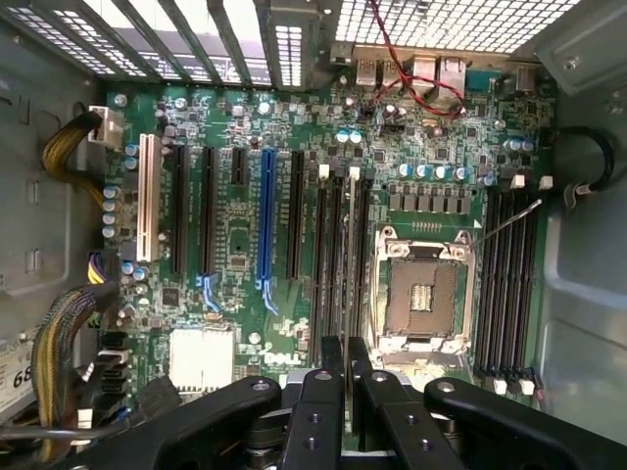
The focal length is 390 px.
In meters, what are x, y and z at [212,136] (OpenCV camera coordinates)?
(-0.071, -0.073, 0.273)

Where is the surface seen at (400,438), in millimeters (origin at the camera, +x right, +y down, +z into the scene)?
(18, 41, 78)

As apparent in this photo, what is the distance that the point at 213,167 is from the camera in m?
0.264

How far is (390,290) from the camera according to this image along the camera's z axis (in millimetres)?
281

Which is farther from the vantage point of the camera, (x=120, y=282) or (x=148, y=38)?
(x=120, y=282)

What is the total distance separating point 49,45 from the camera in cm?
20.8

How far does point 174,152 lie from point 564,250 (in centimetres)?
28.2

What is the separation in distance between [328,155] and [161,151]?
0.116m

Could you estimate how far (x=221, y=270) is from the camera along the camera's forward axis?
279 millimetres

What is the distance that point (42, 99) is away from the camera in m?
0.215

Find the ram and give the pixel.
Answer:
[348, 254]

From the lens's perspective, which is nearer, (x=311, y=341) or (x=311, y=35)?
(x=311, y=35)

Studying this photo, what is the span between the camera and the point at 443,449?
74mm

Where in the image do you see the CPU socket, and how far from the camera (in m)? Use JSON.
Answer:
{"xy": [420, 294], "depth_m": 0.284}

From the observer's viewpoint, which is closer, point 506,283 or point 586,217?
point 586,217

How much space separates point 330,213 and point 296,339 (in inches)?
3.76

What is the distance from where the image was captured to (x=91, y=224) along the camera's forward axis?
265 millimetres

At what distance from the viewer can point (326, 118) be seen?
0.902ft
